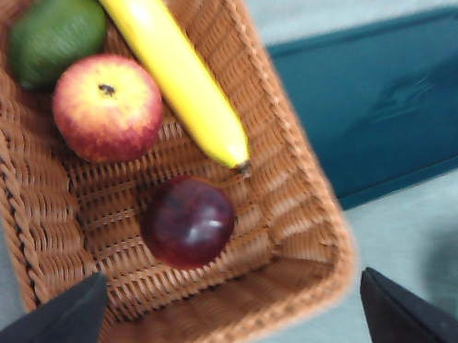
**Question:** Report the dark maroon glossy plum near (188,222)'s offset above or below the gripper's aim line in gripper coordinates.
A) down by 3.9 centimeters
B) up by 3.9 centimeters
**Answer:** A

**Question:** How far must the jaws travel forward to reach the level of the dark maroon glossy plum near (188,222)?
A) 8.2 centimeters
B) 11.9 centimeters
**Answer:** B

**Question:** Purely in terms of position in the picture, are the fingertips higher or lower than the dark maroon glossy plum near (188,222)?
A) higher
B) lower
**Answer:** B

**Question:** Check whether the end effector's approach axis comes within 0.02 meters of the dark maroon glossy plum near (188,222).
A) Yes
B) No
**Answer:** B

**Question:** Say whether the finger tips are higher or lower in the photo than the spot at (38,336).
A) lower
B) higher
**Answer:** B

